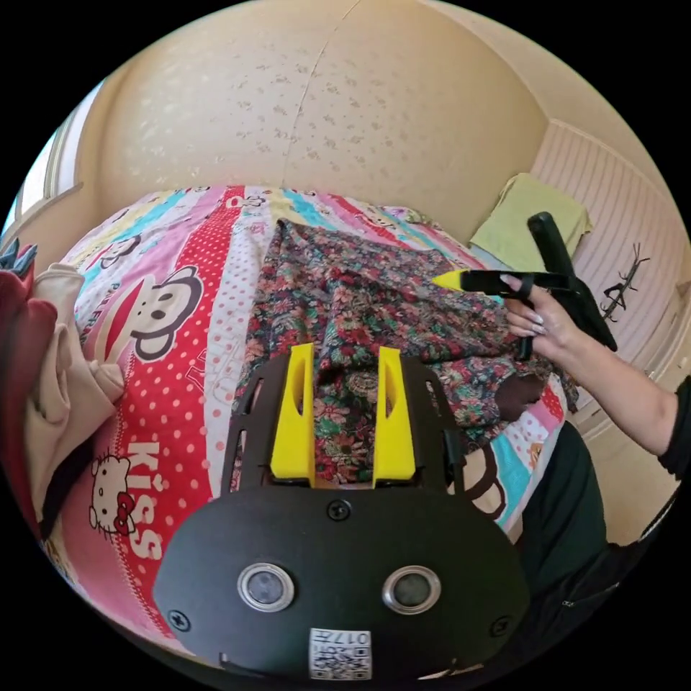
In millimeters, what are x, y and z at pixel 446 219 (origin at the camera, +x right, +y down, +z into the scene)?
(838, -1147, 1400)

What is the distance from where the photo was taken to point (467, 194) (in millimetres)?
1245

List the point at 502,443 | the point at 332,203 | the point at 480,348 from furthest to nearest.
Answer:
the point at 332,203 > the point at 480,348 > the point at 502,443

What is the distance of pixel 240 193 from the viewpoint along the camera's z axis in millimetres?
709

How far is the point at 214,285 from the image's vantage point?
0.253 meters

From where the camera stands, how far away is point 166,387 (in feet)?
0.482

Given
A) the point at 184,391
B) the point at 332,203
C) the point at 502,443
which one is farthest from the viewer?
the point at 332,203

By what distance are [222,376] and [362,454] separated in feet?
0.476

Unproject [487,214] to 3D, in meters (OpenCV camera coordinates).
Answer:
(1.375, -1.369, 1.447)

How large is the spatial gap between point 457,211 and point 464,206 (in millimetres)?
96

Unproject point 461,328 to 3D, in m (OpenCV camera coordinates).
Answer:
(0.197, -0.044, 0.322)

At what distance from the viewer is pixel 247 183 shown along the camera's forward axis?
2.714ft

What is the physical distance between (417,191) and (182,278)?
1594mm

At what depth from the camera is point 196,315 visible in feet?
0.687

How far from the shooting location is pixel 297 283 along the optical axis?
28.7 cm

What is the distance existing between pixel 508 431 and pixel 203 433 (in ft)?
1.133

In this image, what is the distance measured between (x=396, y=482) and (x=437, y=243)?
45.33 inches

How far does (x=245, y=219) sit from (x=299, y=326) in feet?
1.556

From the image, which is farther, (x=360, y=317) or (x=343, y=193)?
(x=343, y=193)

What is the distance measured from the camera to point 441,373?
9.32 inches

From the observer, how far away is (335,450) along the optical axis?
14.8 centimetres

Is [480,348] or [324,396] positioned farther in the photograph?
[480,348]

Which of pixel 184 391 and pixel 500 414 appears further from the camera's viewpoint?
pixel 500 414
